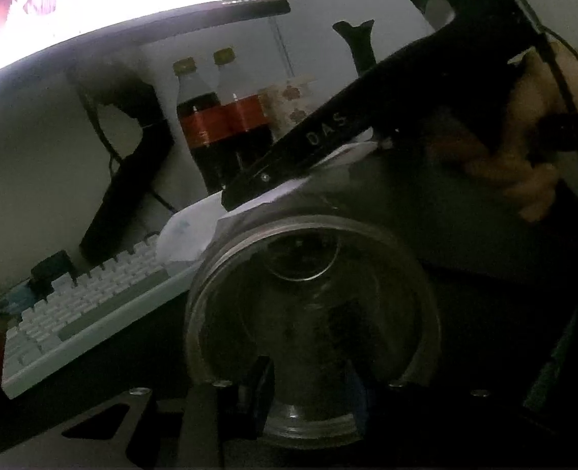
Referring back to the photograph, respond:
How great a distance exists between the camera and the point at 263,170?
0.672ft

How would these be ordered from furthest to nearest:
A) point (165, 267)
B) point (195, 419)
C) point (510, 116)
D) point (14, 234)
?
point (14, 234)
point (165, 267)
point (510, 116)
point (195, 419)

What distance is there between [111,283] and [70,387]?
0.436 ft

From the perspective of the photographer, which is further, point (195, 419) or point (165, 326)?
point (165, 326)

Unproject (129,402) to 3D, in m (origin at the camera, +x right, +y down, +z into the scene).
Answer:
(-0.041, 0.041, 0.085)

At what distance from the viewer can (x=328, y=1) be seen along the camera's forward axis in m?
0.767

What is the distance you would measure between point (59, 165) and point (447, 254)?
0.555m

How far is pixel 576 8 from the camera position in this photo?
871 mm

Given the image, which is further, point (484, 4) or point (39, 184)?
point (39, 184)

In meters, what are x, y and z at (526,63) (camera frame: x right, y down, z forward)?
(0.112, -0.088, 0.148)

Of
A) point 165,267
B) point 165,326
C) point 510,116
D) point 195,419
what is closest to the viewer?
point 195,419

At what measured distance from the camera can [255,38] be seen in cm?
68.3

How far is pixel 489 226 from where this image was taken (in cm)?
28.0

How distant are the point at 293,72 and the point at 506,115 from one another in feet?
2.126

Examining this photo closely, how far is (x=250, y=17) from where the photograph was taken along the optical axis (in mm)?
416

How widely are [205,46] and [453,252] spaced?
1.910 feet

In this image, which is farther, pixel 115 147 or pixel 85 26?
pixel 115 147

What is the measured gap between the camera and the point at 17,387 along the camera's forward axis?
254 mm

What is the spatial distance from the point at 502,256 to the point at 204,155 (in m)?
0.391

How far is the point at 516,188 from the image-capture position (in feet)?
0.573

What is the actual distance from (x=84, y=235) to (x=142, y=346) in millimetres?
359

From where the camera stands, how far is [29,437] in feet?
0.644

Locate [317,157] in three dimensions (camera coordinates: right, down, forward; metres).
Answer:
(0.013, -0.036, 0.177)
